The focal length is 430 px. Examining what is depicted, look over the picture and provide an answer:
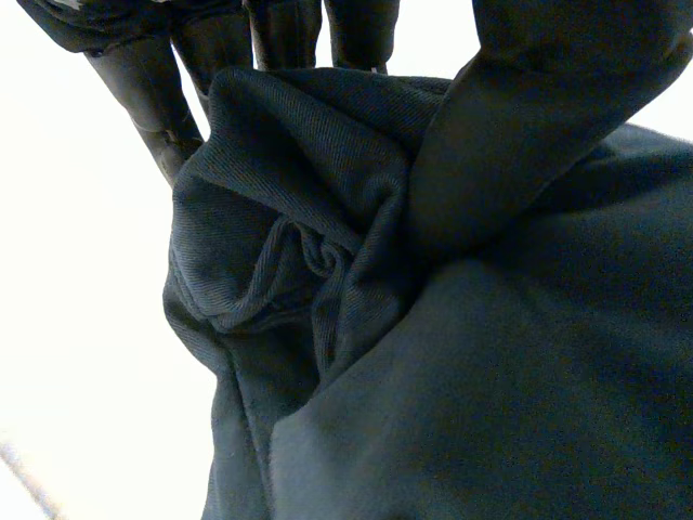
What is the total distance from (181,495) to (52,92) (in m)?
0.608

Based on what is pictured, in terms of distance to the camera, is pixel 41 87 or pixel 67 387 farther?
pixel 41 87

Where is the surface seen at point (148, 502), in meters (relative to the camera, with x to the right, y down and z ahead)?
(-0.230, 0.276, 0.487)

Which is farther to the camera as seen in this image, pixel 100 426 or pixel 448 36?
pixel 448 36

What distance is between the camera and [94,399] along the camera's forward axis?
0.523 m

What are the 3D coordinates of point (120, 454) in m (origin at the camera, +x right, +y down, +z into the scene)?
(-0.271, 0.228, 0.503)

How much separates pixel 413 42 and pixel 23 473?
31.15 inches

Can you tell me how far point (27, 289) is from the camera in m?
0.569

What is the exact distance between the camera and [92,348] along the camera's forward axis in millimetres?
542

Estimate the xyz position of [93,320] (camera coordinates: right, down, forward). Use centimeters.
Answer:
(-33.3, 7.4, 55.3)

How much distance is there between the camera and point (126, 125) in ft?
2.078

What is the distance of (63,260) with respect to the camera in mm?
580

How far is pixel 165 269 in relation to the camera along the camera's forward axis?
56.4cm

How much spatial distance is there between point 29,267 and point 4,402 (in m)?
0.177

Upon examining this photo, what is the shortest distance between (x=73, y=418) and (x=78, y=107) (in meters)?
0.459

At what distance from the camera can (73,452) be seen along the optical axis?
1.661 feet

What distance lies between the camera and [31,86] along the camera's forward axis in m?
0.630

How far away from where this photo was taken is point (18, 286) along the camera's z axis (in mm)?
571

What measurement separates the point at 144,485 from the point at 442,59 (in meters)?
0.713

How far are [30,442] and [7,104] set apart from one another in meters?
0.486
